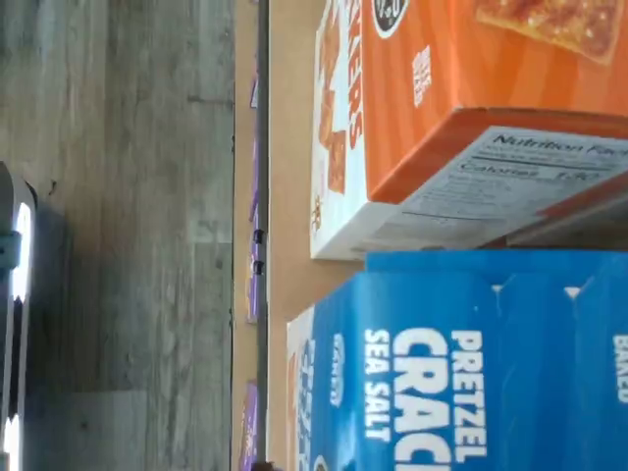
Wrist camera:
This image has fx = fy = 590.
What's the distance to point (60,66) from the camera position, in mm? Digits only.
1065
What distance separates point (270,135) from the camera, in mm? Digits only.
346
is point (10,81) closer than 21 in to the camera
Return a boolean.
false
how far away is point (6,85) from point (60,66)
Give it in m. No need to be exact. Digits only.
0.10
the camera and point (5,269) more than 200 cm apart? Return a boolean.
false
